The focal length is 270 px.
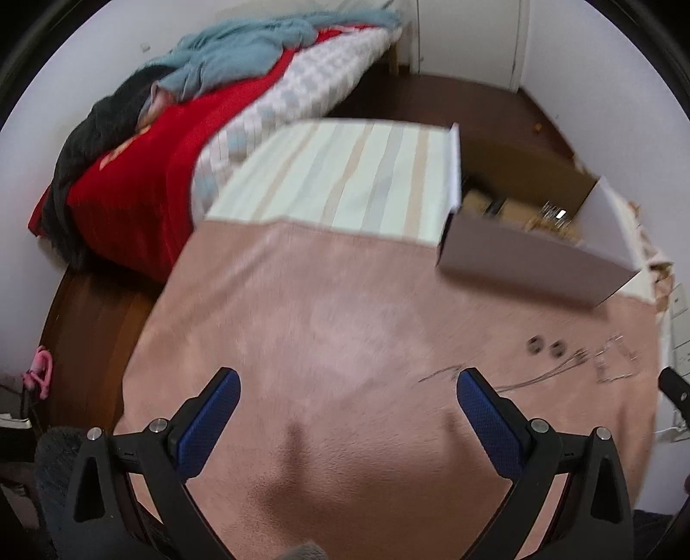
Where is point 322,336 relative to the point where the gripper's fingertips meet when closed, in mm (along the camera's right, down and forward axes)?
(-18, -2, 64)

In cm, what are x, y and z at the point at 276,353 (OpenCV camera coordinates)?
(-5.4, 4.7, 19.1)

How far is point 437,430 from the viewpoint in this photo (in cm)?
15.4

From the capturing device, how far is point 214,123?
30.4 centimetres

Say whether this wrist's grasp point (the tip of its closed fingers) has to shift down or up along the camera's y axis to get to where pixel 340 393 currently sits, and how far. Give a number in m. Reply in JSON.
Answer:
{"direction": "down", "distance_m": 0.035}

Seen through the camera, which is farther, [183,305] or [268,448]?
[183,305]

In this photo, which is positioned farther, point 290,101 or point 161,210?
point 290,101

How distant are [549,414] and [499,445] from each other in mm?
137

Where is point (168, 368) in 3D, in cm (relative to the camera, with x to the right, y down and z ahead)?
(-16.0, 6.8, 19.1)

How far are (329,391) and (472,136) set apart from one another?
252 millimetres

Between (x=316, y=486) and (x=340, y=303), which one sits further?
(x=340, y=303)

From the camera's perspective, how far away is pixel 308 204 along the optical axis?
0.846 feet

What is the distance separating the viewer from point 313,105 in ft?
1.388

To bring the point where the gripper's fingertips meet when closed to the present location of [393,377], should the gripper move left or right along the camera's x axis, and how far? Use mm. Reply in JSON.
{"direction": "right", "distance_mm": 32}

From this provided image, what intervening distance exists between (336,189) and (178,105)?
568mm

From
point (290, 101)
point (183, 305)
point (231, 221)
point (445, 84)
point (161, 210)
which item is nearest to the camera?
point (183, 305)

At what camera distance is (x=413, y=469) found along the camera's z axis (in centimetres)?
14.4

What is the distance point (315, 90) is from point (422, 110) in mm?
1070

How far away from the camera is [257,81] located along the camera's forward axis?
15.73 inches

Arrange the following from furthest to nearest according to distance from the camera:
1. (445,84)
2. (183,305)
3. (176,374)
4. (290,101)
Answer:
1. (445,84)
2. (290,101)
3. (183,305)
4. (176,374)

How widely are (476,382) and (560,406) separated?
5.47 inches

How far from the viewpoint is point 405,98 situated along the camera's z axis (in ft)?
4.154

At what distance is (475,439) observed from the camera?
147 mm

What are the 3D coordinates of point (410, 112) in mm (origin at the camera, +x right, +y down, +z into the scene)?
(342, -979, 1165)

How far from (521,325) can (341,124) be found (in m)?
0.353

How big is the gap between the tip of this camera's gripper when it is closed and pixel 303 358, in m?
0.067

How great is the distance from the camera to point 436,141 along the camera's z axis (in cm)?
29.5
